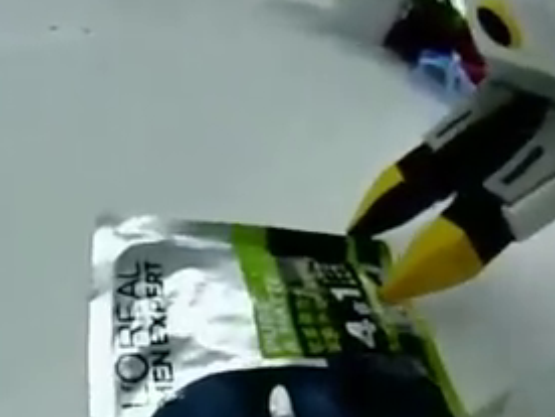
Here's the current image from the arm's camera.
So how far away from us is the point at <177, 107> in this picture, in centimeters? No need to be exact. Close to 29 centimeters.
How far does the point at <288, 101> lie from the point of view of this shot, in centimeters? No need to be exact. Looks like 37 centimeters.
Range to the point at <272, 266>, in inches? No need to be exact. 8 inches or so.
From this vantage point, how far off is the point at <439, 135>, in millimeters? 222 millimeters, roughly.
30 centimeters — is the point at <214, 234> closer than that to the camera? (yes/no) Yes
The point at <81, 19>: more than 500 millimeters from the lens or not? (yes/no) No
